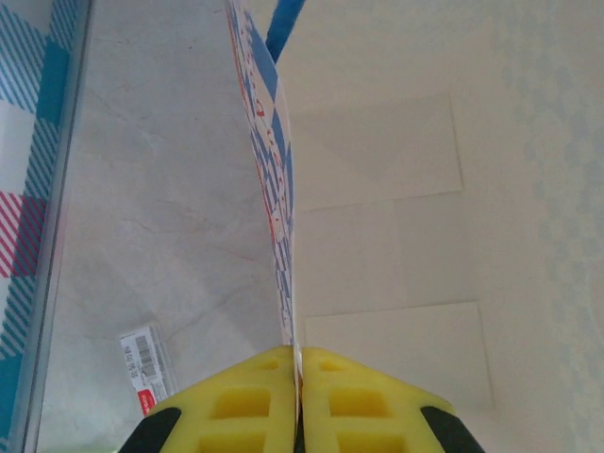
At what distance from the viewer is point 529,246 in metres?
0.314

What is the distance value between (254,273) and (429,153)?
0.191 meters

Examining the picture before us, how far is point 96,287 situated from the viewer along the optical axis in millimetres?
358

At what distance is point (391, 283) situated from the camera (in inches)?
12.81

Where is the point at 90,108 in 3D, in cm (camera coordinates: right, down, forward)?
(-20.9, -12.1, 37.2)

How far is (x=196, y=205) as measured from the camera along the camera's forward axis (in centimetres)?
35.2

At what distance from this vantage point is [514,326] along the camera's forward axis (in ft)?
1.020

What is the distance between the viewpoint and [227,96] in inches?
14.00

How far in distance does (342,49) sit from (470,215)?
7.57 inches

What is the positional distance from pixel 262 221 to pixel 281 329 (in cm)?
10.0

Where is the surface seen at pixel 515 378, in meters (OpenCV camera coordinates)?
(0.184, 0.127, 0.308)

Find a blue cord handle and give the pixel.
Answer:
(281, 24)

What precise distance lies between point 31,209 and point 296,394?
445mm

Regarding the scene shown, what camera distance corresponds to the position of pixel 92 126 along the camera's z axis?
0.371 meters

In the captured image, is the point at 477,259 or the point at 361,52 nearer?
the point at 477,259

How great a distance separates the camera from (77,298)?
35.9 cm

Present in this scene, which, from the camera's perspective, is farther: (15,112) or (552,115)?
(15,112)
